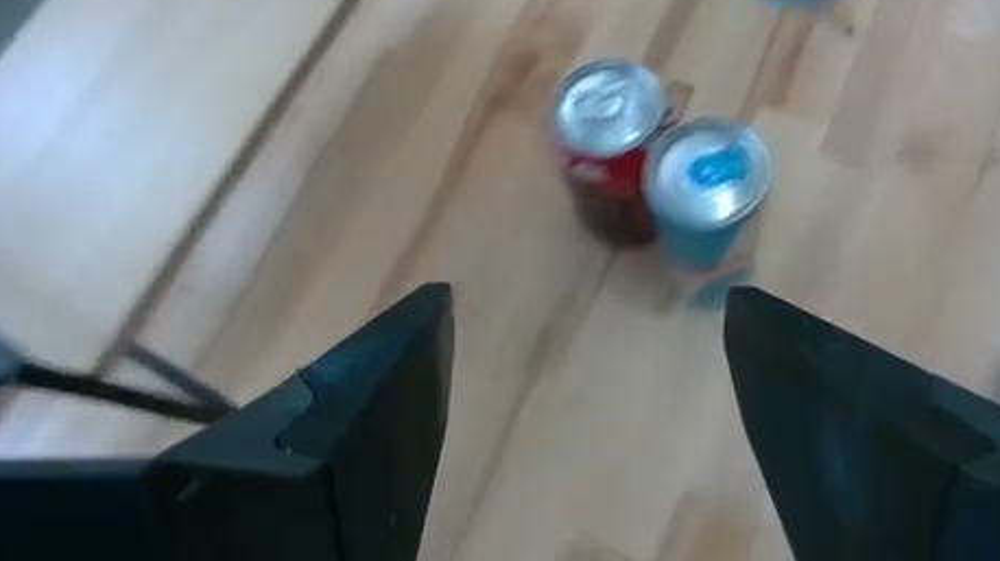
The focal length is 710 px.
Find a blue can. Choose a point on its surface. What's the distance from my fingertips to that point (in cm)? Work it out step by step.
Where the fingertips would meet: pixel (591, 316), depth: about 11.0 cm
Blue can: pixel (710, 160), depth: about 30.8 cm
Forward = object depth - fingertip depth = 30.8 - 11.0 = 19.8 cm
Right of the fingertips: about 7.0 cm
Down from the fingertips: about -3.3 cm
Distance = sqrt(forward^2 + right^2 + down^2) = sqrt(19.8^2 + 7.0^2 + (-3.3)^2) = 21.3 cm
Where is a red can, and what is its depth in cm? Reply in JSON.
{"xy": [614, 116], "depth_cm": 33.9}
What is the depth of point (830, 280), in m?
0.406
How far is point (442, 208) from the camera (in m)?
0.479
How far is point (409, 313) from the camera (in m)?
0.094
